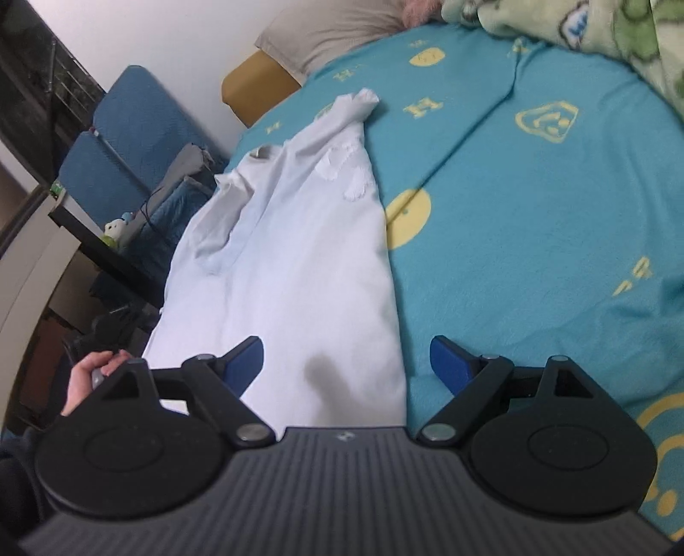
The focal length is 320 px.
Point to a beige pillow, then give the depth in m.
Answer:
(334, 30), 0.677 m

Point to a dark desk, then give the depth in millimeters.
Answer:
(98,252), 619 millimeters

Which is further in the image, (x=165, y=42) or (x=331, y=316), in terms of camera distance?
(x=165, y=42)

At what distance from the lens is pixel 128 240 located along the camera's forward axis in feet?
2.876

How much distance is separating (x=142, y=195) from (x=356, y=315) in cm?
138.7

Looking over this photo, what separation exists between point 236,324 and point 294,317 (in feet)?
0.238

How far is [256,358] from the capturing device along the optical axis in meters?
0.121

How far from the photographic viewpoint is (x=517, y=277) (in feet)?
0.534

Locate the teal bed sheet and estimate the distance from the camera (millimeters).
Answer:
(534, 223), 180 millimeters

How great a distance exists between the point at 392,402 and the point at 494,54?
1.584ft

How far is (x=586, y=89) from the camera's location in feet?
0.734

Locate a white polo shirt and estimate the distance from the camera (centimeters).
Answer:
(290,256), 26.3 centimeters

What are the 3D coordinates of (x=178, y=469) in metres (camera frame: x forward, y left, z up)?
(0.042, 0.030, -0.036)

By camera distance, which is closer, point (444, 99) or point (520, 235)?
point (520, 235)

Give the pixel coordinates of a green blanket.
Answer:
(599, 30)

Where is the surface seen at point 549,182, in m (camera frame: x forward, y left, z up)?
(0.197, -0.150, 0.061)

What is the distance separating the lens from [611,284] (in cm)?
12.7

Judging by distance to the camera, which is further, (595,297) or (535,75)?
(535,75)

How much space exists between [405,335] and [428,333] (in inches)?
0.54

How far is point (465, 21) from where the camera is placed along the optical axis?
0.434 meters

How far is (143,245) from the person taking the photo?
89.4 cm

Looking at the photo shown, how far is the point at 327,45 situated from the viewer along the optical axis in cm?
69.1
